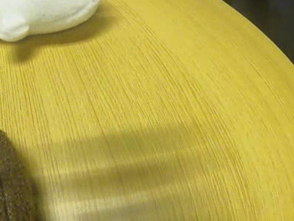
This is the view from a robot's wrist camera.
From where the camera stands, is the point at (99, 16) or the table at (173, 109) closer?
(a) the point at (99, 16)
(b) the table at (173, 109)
(b)

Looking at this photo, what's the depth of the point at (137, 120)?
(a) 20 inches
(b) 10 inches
(b)

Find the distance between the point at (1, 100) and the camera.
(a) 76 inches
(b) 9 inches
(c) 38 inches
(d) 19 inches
(b)

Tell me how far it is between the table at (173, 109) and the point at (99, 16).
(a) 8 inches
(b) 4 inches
(a)

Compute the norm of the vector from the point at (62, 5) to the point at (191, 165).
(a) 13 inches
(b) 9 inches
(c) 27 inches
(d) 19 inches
(b)

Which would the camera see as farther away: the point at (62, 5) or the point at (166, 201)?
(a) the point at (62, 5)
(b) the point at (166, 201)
(a)

